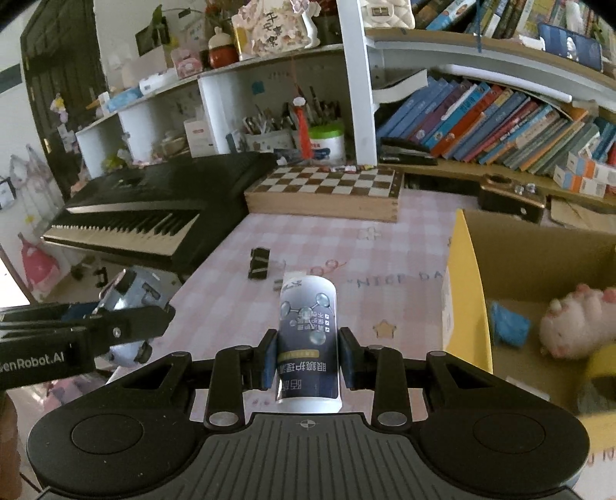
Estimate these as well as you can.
depth of the spot at pixel (424,337)
284 mm
Work out whether the spot at pixel (398,258) or the spot at pixel (72,168) is the more distant one.
the spot at pixel (72,168)
Distance between the spot at pixel (523,348) and the spot at pixel (270,115) please
805 mm
